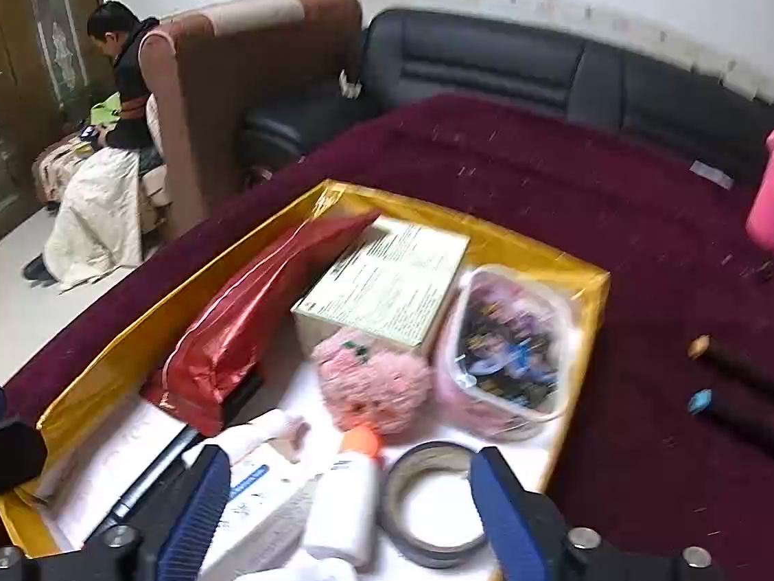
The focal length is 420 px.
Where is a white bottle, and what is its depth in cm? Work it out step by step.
Position in the image: (346, 496)
Endpoints: (316, 486), (378, 501)
Size in pixels = √((378 - 316)² + (501 - 486)²) = 64 px
Actual size ≈ 2.7 cm
Depth = focal length · actual size / size in pixels = 420 · 2.7 / 64 = 17.7 cm
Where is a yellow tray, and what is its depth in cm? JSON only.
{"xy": [124, 363], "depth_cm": 22.1}
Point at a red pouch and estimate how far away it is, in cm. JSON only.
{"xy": [227, 338], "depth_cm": 20.4}
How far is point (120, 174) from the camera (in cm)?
135.1
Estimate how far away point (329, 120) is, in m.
1.24
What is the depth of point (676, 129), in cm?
92.3
